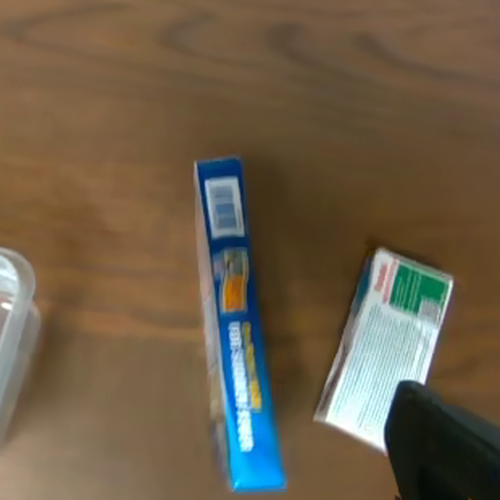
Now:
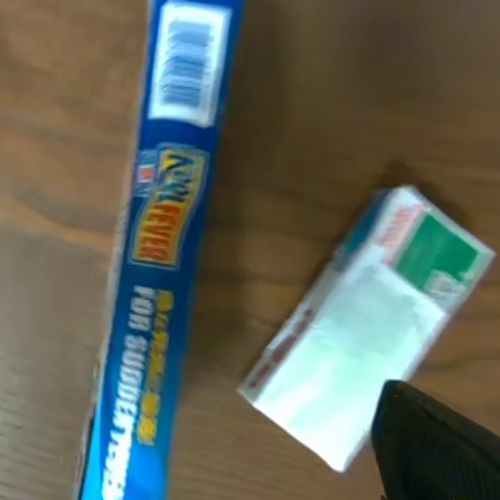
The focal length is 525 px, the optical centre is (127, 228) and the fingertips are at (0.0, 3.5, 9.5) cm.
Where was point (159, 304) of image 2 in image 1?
[244, 330]
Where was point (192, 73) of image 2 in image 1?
[228, 211]
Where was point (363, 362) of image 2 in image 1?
[392, 373]
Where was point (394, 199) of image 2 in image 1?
[376, 260]
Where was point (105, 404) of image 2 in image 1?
[228, 395]
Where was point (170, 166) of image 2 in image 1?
[230, 259]
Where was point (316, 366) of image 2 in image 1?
[360, 382]
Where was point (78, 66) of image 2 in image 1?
[149, 225]
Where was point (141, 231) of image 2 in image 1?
[223, 296]
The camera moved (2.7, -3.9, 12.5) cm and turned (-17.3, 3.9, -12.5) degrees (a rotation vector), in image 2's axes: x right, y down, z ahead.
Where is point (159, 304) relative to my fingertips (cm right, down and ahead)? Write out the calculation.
In image 1: (244, 330)
Lens distortion: small
Without the rotation = (244, 330) rotated by (17.3, -3.9, 12.5) degrees = (198, 189)
Disparity in y = 189 − 304 = -115 px
Pixels from centre = 189 − 228 = -39 px
Depth = (focal length × move down − pixels from centre × move ahead) ÷ disparity = (525 × (-3.9) − (-39) × 12.5) ÷ (-115) = (-2047.5 − (-487.5)) ÷ (-115) = -1560 ÷ (-115) = 13.6 cm
Right of the camera = (x − centre x) × depth ÷ focal length = (159 − 127) × 13.6 ÷ 525 = 0.8 cm
Down from the camera = (y − centre y) × depth ÷ focal length = (304 − 228) × 13.6 ÷ 525 = 2.0 cm
From the fingertips = (right, down, depth) − fingertips = (0.8, 2.0, 13.6) − (0.0, 3.5, 9.5) = (0.8, -1.5, 4.1) cm
Between the fingers? no
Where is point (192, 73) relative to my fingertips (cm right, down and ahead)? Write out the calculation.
In image 1: (228, 211)
Lens distortion: small
Without the rotation = (228, 211) rotated by (17.3, -3.9, 12.5) degrees = (215, 68)
Disparity in x = 215 − 192 = 23 px
Pixels from centre = 215 − 127 = 88 px
Depth = (focal length × move right − pixels from centre × move ahead) ÷ disparity = (525 × 2.7 − 88 × 12.5) ÷ 23 = (1417.5 − 1100) ÷ 23 = 317.5 ÷ 23 = 13.8 cm
Right of the camera = (x − centre x) × depth ÷ focal length = (192 − 127) × 13.8 ÷ 525 = 1.7 cm
Down from the camera = (y − centre y) × depth ÷ focal length = (73 − 228) × 13.8 ÷ 525 = -4.1 cm
From the fingertips = (right, down, depth) − fingertips = (1.7, -4.1, 13.8) − (0.0, 3.5, 9.5) = (1.7, -7.6, 4.3) cm
Between the fingers? no
